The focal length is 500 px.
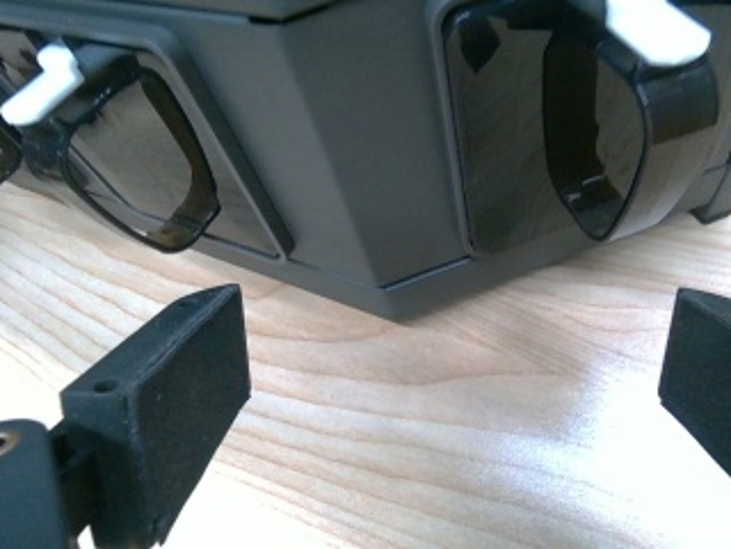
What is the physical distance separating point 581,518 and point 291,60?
0.141 meters

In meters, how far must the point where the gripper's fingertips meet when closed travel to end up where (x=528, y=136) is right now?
0.046

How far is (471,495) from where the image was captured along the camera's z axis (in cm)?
14.8

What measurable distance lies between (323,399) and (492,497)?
2.58 inches

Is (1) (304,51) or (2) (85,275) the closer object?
(1) (304,51)

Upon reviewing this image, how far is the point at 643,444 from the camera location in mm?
144

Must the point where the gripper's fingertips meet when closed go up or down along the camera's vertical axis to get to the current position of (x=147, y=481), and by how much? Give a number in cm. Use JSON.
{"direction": "down", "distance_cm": 2.0}

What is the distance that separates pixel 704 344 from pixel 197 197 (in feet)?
0.486

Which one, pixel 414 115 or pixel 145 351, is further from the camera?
pixel 414 115

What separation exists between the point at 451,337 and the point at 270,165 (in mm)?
90

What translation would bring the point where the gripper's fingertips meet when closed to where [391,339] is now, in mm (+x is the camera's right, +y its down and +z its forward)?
(-9, 18, 74)

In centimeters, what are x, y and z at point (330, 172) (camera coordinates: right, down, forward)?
(-0.8, -2.4, 12.0)

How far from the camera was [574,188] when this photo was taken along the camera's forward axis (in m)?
0.140

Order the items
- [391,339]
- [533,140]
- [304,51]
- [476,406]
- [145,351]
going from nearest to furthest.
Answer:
[145,351] → [304,51] → [533,140] → [476,406] → [391,339]

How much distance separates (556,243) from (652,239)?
1.82 inches

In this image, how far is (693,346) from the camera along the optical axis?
3.11 inches

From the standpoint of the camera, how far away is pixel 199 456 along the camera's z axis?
0.258 feet

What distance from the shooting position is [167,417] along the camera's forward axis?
0.070 metres

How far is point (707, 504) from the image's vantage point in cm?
13.1

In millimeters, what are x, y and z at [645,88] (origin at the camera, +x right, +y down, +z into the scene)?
(54, -36, 91)

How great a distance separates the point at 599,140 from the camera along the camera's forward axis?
0.126 metres

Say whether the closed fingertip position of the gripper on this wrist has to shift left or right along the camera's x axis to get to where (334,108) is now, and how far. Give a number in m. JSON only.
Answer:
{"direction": "left", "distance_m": 0.025}

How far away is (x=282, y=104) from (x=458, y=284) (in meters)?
0.090

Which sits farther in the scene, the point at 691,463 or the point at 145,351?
the point at 691,463

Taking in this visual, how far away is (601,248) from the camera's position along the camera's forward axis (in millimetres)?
185

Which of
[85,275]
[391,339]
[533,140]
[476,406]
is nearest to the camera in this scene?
[533,140]

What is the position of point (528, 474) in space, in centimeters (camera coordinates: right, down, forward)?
(5.0, 6.1, 14.7)
